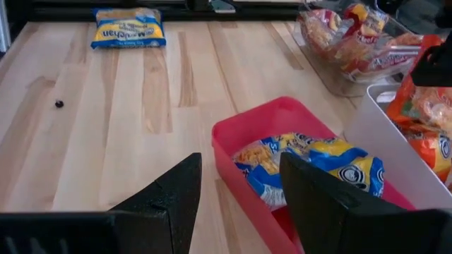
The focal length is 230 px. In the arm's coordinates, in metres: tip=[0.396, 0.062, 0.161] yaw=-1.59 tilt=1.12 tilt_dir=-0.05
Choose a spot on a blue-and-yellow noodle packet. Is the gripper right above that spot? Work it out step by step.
Blue-and-yellow noodle packet: at (129, 27)
Going straight down, the gripper lands: below the picture
Gap right in the picture ≈ -0.190 m
Gap up in the picture ≈ 0.382 m
Picture right, in the arm's axes = (cos(yaw), sin(yaw)) = (cos(-1.59), sin(-1.59)) = (-0.019, -1.000)
Picture up, in the arm's axes = (-sin(yaw), cos(yaw)) = (1.000, -0.019)
Move = gap right × picture right + gap up × picture up = -0.190 × (-0.019, -1.000) + 0.382 × (1.000, -0.019) = (0.386, 0.183) m
Goal = tip + move = (0.396, 0.062) + (0.386, 0.183) = (0.782, 0.245) m
Length of the move = √(0.386² + 0.183²) = 0.427 m
Lined up (within 0.02 m)? 0.427 ≥ 0.02, so no
